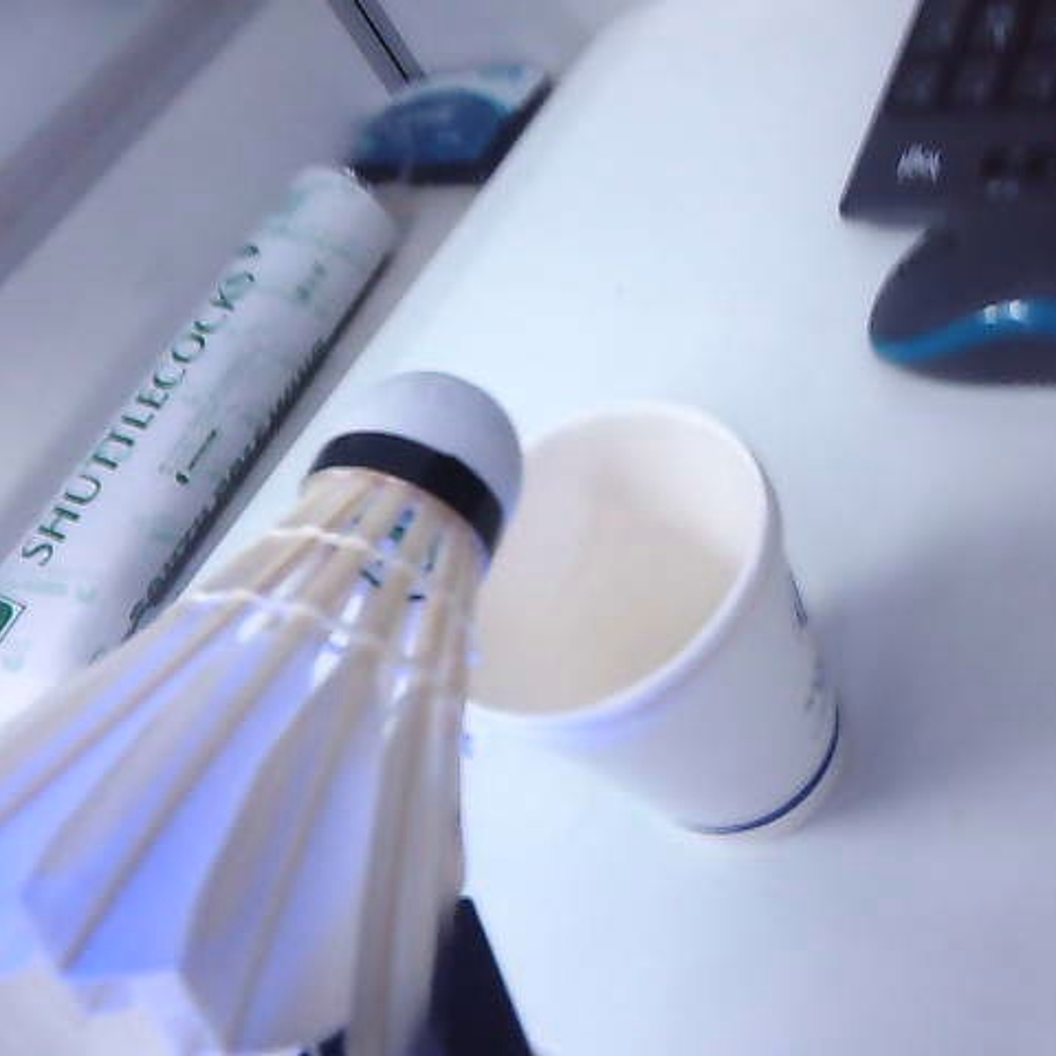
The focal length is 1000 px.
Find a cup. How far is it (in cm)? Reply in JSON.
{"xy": [698, 687], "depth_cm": 17.1}
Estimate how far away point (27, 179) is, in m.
0.55
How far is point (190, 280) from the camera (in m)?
0.61
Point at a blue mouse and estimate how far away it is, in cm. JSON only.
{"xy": [1032, 287], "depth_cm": 25.3}
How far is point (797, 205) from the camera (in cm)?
36.4
